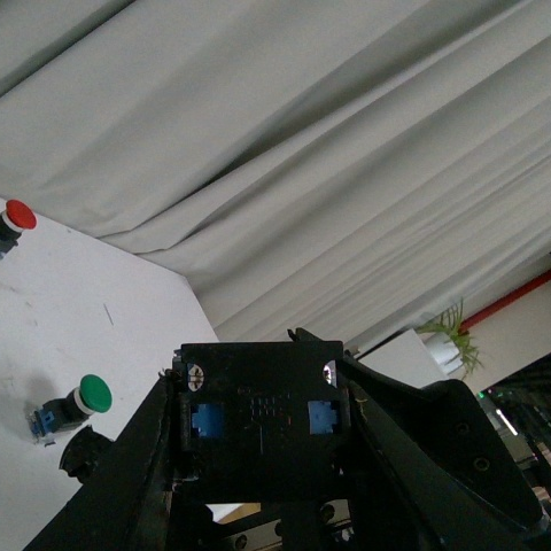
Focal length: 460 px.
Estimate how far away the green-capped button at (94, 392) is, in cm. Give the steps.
Real span: about 3.6 cm
Opposite edges: (85, 377), (106, 410)
Apparent span = sqrt((106 - 85)^2 + (410 - 377)^2) = 39 px
Distance from the camera = focal length * real span / apparent span = 460 * 3.6 / 39 = 42.5 cm
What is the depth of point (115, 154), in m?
0.614
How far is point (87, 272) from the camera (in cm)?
69.1
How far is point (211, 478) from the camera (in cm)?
8.1
